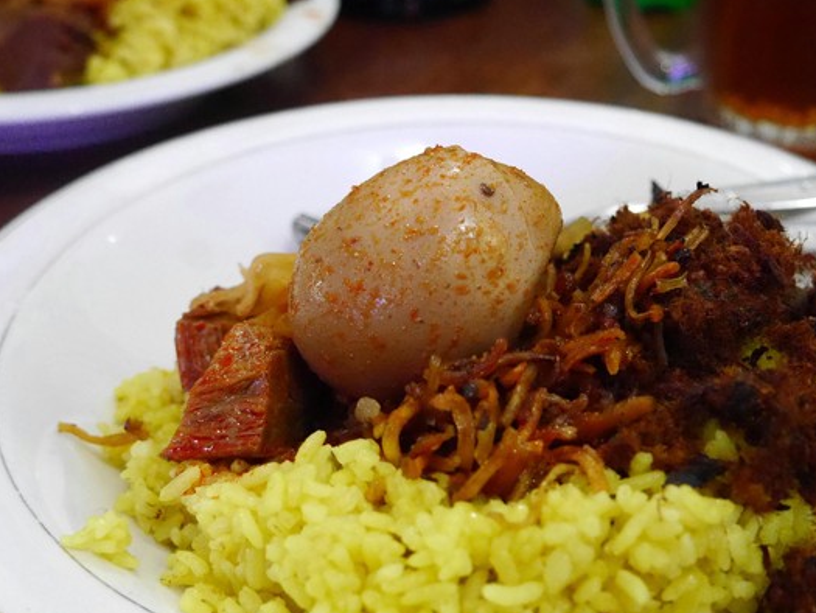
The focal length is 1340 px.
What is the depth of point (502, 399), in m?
0.244
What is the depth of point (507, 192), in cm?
25.1
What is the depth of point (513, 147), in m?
0.364
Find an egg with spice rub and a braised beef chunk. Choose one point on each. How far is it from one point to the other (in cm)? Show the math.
Egg with spice rub: pixel (420, 268), depth ≈ 24.3 cm
Braised beef chunk: pixel (247, 400), depth ≈ 25.6 cm
Difference in the image plane ≈ 4.2 cm
Depth difference = 25.6 - 24.3 = 1.3 cm
Distance = √(difference in the image plane² + depth difference²) = √(4.2² + 1.3²) = 4.4 cm
